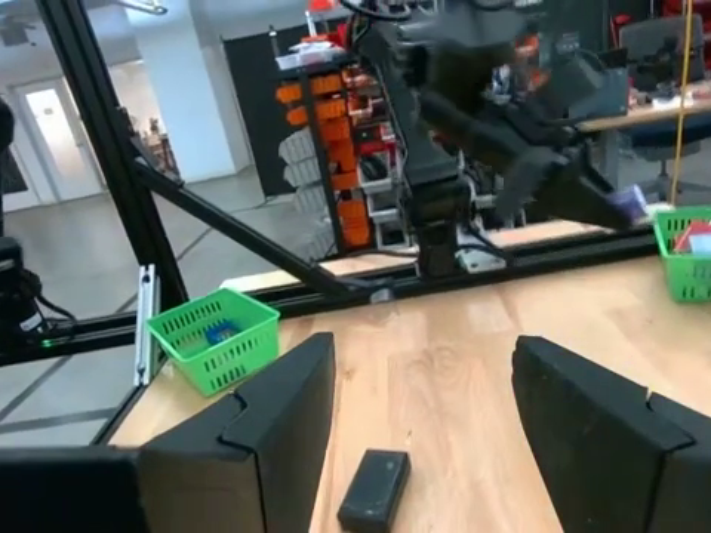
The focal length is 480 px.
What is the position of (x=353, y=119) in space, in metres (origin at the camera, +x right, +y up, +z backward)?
(-0.009, 0.775, -2.528)

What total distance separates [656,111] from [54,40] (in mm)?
2099

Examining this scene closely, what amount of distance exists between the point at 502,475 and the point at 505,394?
0.090m

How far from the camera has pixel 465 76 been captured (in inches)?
14.55

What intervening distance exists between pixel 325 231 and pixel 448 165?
7.833 ft

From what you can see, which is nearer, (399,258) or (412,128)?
(412,128)

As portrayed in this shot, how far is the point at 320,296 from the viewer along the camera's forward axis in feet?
2.105

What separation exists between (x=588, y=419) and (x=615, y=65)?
2.244 m

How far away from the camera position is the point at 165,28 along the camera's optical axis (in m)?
4.737

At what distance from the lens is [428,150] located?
572 mm

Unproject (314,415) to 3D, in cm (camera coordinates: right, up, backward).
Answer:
(-0.7, -2.6, -8.4)

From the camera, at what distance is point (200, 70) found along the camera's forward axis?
4843mm

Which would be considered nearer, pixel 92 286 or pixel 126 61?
pixel 92 286

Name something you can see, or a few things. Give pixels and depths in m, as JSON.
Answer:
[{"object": "black rectangle", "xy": [374, 489], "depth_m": 0.328}]

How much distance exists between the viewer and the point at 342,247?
9.231 ft

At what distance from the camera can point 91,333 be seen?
0.686 metres

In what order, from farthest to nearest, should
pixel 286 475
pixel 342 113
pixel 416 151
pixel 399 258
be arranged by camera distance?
pixel 342 113, pixel 399 258, pixel 416 151, pixel 286 475

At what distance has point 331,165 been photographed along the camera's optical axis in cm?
267.9
